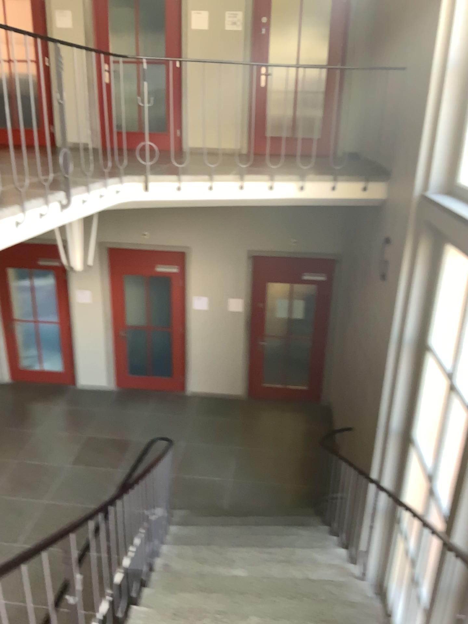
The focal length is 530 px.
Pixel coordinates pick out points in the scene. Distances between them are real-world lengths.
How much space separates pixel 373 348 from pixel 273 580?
2.20 metres

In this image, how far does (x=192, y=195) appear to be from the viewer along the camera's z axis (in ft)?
15.0

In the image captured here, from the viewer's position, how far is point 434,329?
13.1 feet

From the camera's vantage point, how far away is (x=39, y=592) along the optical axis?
1.93 metres

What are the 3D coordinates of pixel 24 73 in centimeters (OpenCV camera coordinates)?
(-112, -126, 279)

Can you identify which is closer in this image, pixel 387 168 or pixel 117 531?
pixel 117 531

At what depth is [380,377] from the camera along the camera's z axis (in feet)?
15.3

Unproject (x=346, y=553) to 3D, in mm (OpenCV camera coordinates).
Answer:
(932, 2040, 4414)

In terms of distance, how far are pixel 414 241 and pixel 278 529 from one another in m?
2.86

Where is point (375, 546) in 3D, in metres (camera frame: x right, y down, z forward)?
(1.11, 1.86, 4.16)

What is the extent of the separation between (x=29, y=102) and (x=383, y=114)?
9.59ft

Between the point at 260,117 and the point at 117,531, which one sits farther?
the point at 260,117

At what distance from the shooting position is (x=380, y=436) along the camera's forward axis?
15.5ft

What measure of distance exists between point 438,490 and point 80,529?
7.49 ft

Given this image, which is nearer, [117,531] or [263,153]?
[117,531]

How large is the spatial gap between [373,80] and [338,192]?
38.1 inches

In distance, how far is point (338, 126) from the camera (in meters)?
4.71

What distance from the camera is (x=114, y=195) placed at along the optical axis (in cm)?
416

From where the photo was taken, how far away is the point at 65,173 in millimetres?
3535

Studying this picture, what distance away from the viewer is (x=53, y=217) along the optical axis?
340cm

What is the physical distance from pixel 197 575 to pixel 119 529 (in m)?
1.19
